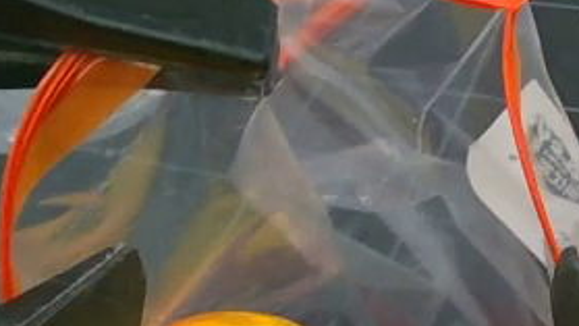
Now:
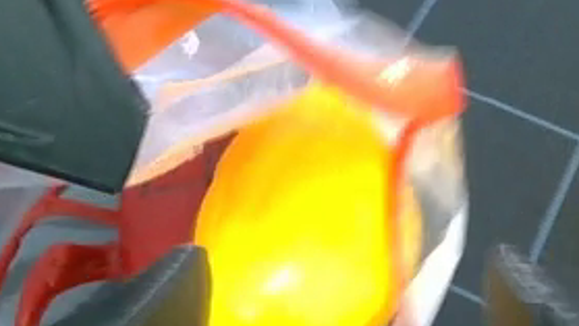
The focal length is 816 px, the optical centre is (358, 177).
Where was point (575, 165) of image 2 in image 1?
out of view
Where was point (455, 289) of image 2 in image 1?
out of view
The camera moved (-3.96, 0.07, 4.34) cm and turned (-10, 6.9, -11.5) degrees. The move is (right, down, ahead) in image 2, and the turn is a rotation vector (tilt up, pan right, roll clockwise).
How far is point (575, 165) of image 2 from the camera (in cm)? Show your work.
Match in image 1: out of view, so can't triangulate
Estimated depth ≈ 40.1 cm
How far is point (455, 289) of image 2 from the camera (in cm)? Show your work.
Match in image 1: out of view, so can't triangulate
Estimated depth ≈ 35.9 cm
